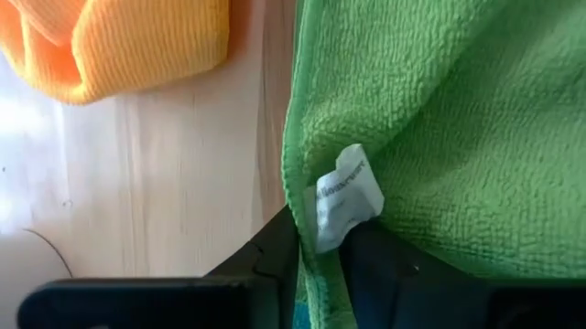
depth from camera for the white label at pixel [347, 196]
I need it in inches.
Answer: 3.2 in
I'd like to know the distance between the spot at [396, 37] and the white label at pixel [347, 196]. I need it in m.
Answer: 0.048 m
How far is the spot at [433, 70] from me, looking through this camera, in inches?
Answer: 3.1 in
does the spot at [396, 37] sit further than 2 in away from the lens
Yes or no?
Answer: yes
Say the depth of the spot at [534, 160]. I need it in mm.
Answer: 78 mm
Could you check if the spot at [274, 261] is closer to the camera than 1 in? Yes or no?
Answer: no
